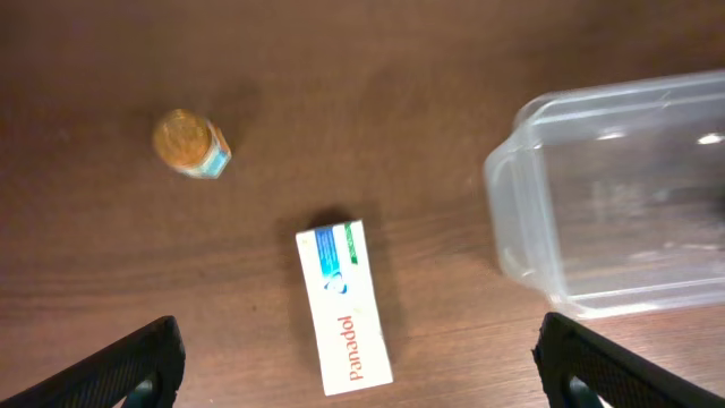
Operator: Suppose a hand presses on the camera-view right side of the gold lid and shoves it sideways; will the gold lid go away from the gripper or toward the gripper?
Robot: away from the gripper
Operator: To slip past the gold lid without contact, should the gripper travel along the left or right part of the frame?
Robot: right
